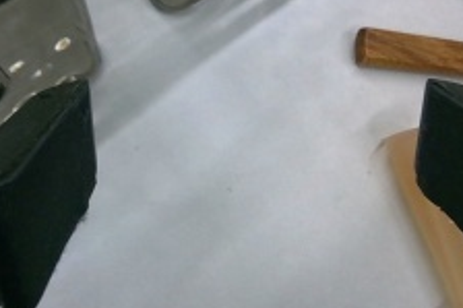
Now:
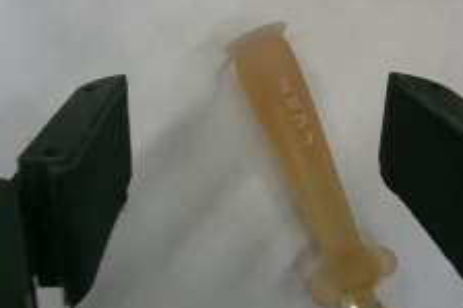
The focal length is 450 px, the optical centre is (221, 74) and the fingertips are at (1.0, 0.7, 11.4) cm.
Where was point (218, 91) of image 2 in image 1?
[371, 169]
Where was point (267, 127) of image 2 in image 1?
[415, 203]
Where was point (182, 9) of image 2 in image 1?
[346, 100]
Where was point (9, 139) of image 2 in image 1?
[213, 187]
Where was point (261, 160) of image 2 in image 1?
[406, 229]
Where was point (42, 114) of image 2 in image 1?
[240, 172]
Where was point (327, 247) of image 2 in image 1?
out of view
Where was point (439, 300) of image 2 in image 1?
out of view
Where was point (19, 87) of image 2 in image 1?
[223, 148]
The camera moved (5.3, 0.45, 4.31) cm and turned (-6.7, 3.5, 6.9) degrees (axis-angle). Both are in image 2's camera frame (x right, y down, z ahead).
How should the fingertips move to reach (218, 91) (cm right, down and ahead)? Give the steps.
Match in image 1: (371, 169)
Lens distortion: small
With the camera's turn undone = (371, 169) rotated by (6.7, -3.5, -6.9) degrees = (346, 98)
Shift in x = 346 − 218 = 128 px
Pixels from centre = 346 − 221 = 125 px
Depth = (focal length × move right − pixels from centre × move ahead) / shift = (450 × 5.3 − 125 × 4.31) / 128 = (2385 − 538.75) / 128 = 1846.25 / 128 = 14.4 cm
Right of the camera = (x − centre x) × depth / focal length = (218 − 221) × 14.4 / 450 = -0.1 cm
Down from the camera = (y − centre y) × depth / focal length = (91 − 74) × 14.4 / 450 = 0.5 cm
From the fingertips = (right, down, depth) − fingertips = (-0.1, 0.5, 14.4) − (1.0, 0.7, 11.4) = (-1.1, -0.2, 3.0) cm
If I closed now, would that point be between the fingertips? no
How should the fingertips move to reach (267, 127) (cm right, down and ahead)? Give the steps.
Match in image 1: (415, 203)
Lens distortion: small
With the camera's turn undone = (415, 203) rotated by (6.7, -3.5, -6.9) degrees = (389, 124)
Shift in x = 389 − 267 = 122 px
Pixels from centre = 389 − 221 = 168 px
Depth = (focal length × move right − pixels from centre × move ahead) / shift = (450 × 5.3 − 168 × 4.31) / 122 = (2385 − 724.08) / 122 = 1660.92 / 122 = 13.6 cm
Right of the camera = (x − centre x) × depth / focal length = (267 − 221) × 13.6 / 450 = 1.4 cm
Down from the camera = (y − centre y) × depth / focal length = (127 − 74) × 13.6 / 450 = 1.6 cm
From the fingertips = (right, down, depth) − fingertips = (1.4, 1.6, 13.6) − (1.0, 0.7, 11.4) = (0.4, 0.9, 2.2) cm
If I closed now, would that point be between the fingertips? no
